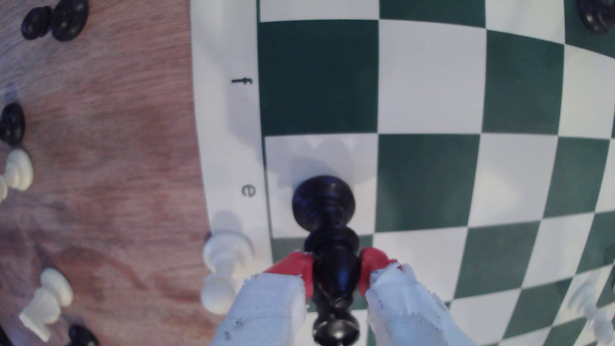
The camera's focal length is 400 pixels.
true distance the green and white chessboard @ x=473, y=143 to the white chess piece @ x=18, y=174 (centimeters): 18.3
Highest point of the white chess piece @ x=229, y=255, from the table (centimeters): 3.0
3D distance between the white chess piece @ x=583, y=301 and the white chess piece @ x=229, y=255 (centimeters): 18.2
